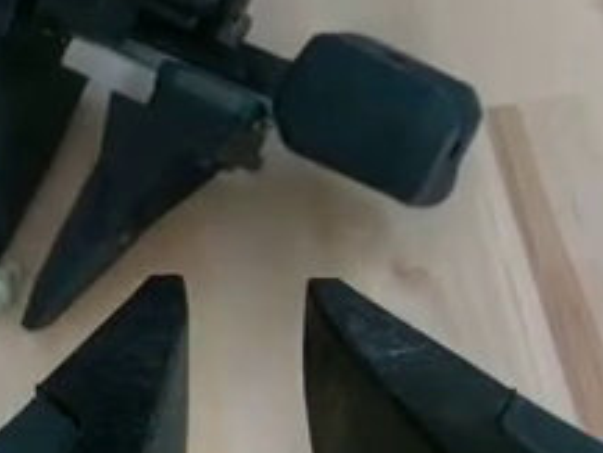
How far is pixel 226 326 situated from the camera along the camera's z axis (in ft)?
0.82

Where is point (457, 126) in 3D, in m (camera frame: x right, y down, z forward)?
(0.034, -0.022, 0.207)

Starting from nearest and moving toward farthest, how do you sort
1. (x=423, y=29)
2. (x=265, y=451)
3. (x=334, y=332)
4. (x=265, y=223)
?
(x=334, y=332) < (x=265, y=451) < (x=265, y=223) < (x=423, y=29)

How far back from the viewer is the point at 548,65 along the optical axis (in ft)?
0.94

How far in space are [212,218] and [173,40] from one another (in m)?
0.06

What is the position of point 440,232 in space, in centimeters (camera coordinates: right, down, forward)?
(3.8, 0.1, 26.2)

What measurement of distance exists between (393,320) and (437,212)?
0.17 meters

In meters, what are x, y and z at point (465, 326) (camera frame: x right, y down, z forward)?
(0.042, 0.026, 0.249)

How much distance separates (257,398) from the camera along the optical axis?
24.1 centimetres

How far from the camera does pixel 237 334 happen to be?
0.816ft

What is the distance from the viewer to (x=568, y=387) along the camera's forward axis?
0.24m

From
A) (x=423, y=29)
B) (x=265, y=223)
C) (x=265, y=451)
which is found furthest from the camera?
(x=423, y=29)

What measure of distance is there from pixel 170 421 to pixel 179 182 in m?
0.17

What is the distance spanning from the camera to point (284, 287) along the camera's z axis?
255mm

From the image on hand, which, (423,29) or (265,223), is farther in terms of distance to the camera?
(423,29)

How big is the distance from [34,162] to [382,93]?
0.11 metres

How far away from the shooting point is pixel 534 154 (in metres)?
0.27

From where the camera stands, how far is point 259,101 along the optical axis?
0.724ft

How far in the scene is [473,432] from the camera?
0.237 ft

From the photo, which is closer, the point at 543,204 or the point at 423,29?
the point at 543,204

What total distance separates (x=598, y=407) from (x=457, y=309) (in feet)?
0.14
